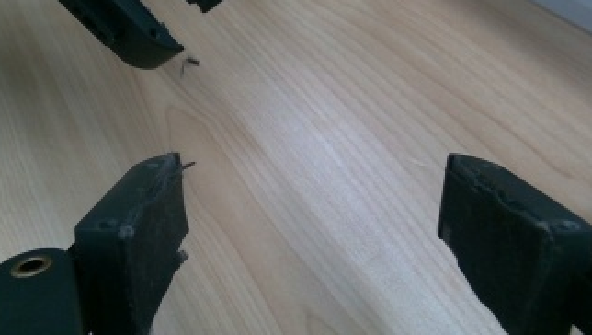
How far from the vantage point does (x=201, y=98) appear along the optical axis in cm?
21.4

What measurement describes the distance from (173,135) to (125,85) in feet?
0.16

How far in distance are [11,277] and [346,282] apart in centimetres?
12.5

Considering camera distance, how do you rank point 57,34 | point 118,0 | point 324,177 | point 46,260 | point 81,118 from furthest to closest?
point 57,34 → point 81,118 → point 324,177 → point 118,0 → point 46,260

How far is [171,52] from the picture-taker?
0.14 meters

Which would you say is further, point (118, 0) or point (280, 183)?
point (280, 183)

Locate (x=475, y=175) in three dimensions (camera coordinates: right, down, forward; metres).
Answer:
(0.039, 0.002, 0.088)

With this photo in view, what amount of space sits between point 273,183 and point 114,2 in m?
0.10

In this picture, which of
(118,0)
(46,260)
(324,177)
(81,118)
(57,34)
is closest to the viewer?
(46,260)

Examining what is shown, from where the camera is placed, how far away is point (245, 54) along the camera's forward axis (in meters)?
0.23

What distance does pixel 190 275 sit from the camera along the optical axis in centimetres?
17.2

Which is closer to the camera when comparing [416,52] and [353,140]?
[353,140]

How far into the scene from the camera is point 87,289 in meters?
0.07

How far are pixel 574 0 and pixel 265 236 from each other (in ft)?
0.67

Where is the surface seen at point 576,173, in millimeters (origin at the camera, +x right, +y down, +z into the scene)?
(124, 3, 181)

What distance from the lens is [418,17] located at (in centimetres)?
23.0

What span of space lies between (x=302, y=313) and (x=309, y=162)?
2.68 inches

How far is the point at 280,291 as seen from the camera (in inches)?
6.54

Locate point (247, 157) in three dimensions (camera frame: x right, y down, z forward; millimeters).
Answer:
(-24, -5, 196)

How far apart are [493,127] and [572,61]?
0.201 ft

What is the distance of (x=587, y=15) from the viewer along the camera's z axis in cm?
21.3

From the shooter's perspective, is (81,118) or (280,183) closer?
(280,183)

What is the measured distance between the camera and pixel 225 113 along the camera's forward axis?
209 millimetres
